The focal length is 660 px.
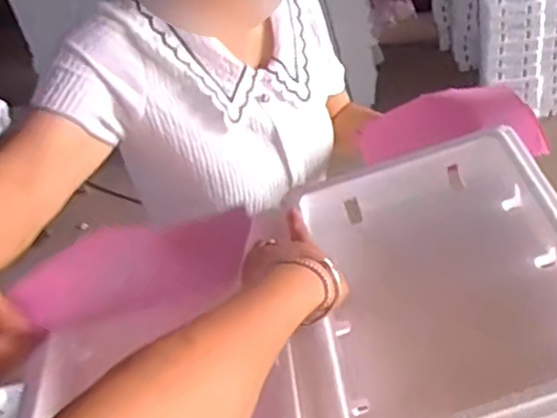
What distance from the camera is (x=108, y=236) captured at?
2.438 feet

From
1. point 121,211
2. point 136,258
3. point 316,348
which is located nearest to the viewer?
point 316,348

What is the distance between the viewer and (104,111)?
82.0 centimetres

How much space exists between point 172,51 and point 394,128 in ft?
1.114

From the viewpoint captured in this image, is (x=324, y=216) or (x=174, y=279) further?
(x=174, y=279)

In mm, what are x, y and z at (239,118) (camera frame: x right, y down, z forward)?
(-46, -116, 884)

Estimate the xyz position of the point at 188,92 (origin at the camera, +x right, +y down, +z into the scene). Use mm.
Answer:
(-105, -141, 845)

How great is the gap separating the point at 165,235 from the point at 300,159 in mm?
243

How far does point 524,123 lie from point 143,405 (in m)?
0.668

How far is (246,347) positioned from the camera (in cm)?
41.7

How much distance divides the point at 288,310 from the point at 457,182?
31.7 centimetres

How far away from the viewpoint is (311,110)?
0.960 metres

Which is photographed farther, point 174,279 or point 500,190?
point 174,279

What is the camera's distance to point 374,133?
1.016 m

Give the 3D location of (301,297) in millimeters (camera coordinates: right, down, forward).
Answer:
(17, 65, 481)

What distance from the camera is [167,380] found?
34.9cm

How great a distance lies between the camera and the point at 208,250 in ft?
2.780

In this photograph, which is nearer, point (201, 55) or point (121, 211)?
point (201, 55)

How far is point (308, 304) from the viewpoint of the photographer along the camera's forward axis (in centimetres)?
49.1

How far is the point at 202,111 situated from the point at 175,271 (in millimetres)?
201

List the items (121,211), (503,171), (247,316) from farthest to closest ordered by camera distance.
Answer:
(121,211) → (503,171) → (247,316)

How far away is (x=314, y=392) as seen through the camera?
51.7 centimetres

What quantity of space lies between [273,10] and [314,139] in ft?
0.597
